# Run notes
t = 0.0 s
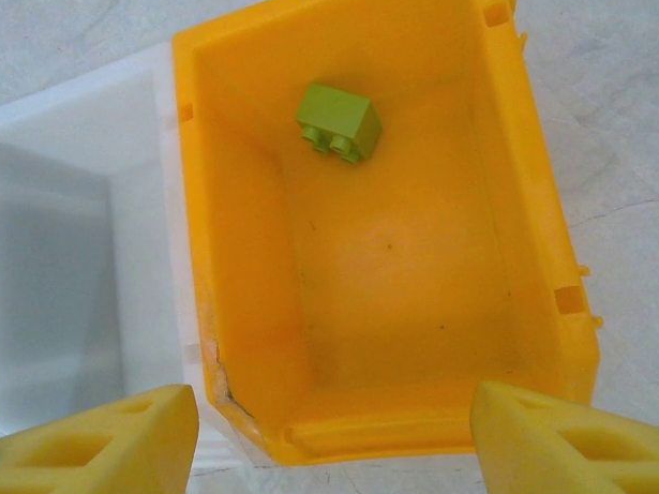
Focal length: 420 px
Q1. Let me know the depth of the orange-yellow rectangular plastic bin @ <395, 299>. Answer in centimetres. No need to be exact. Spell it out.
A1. twenty centimetres

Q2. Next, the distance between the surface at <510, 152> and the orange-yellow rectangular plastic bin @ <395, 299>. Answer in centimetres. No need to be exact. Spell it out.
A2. ten centimetres

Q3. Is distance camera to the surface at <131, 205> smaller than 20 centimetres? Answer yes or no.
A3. no

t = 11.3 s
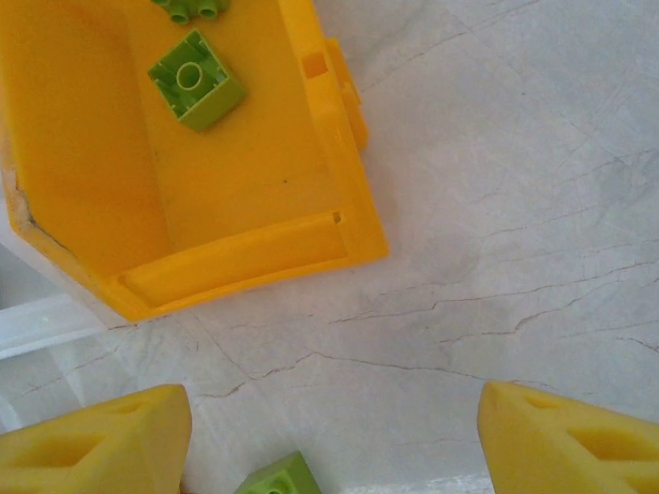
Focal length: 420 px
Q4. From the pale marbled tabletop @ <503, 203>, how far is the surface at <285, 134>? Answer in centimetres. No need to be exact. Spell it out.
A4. ten centimetres

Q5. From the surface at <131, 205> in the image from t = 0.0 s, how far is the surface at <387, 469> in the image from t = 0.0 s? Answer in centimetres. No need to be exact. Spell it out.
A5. twenty-one centimetres

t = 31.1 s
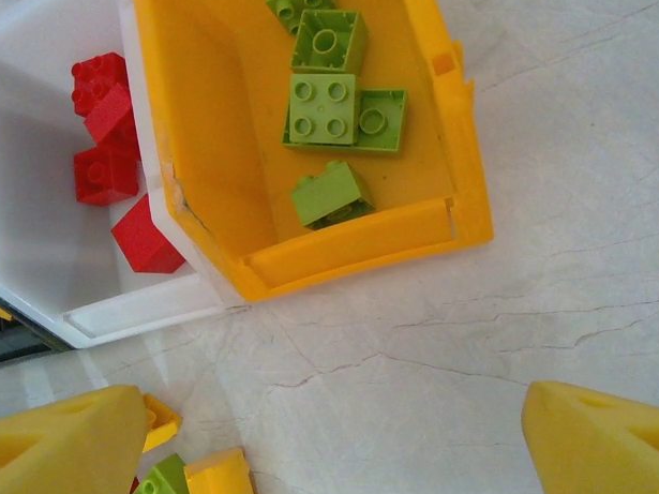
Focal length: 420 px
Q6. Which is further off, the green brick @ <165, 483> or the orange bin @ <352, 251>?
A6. the green brick

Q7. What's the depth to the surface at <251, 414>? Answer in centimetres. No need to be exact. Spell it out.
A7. twenty-four centimetres

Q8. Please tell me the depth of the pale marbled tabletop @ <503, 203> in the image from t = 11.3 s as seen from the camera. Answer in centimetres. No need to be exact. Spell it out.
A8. eighteen centimetres

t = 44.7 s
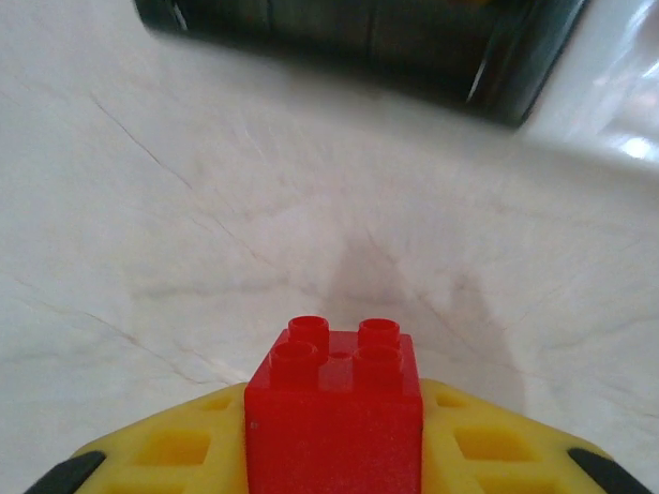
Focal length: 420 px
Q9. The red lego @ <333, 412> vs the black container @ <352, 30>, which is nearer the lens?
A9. the red lego

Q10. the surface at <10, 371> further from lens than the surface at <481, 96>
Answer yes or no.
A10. yes

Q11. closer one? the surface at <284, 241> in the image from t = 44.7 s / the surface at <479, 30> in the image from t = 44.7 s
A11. the surface at <479, 30> in the image from t = 44.7 s

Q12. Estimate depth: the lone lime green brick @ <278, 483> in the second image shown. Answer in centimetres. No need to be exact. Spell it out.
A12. eighteen centimetres

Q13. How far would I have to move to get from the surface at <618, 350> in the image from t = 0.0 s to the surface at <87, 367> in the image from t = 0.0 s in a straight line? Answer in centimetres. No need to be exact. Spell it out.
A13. twenty-six centimetres

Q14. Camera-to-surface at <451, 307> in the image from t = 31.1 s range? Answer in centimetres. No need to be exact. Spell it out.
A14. twenty-one centimetres

